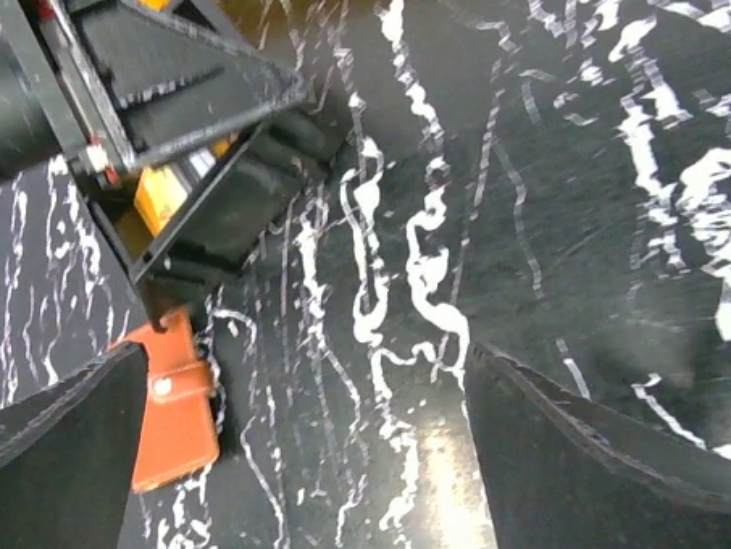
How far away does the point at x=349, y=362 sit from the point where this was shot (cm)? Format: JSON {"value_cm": 36.6}
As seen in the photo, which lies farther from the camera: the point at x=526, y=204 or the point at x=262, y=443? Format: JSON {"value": "point at x=262, y=443"}
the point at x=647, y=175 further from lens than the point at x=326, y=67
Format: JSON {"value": false}
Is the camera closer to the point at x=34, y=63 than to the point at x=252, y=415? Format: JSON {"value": true}
